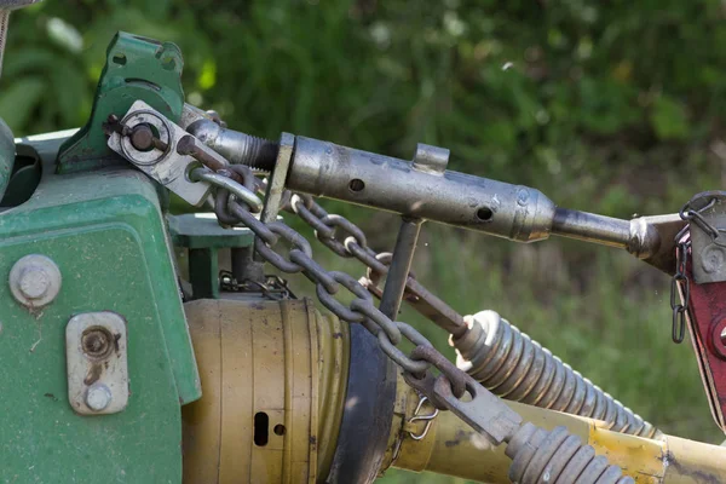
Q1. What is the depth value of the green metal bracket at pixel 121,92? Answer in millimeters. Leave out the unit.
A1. 1595

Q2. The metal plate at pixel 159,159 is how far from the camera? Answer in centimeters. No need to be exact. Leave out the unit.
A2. 157

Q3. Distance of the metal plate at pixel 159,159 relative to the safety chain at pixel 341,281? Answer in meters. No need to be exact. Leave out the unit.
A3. 0.20

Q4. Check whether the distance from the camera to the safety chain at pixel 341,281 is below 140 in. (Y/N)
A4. Y

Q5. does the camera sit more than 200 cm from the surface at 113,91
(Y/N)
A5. N

